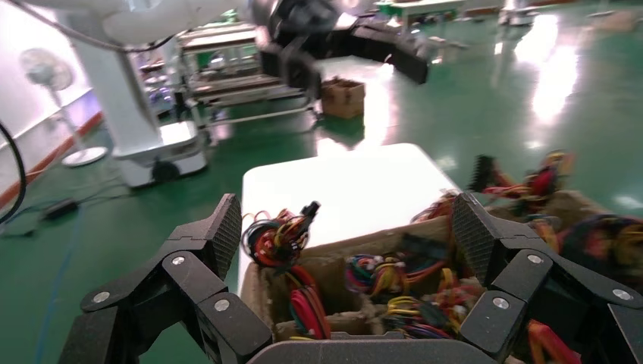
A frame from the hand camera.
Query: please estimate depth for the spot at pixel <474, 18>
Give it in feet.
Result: 21.4 ft
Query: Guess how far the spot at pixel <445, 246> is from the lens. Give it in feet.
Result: 1.2 ft
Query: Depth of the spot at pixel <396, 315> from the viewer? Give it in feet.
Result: 0.9 ft
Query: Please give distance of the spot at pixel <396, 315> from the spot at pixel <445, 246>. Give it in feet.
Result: 0.4 ft
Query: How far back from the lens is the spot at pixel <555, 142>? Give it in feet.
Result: 8.3 ft
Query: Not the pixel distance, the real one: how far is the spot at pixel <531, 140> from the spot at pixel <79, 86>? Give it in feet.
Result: 16.2 ft
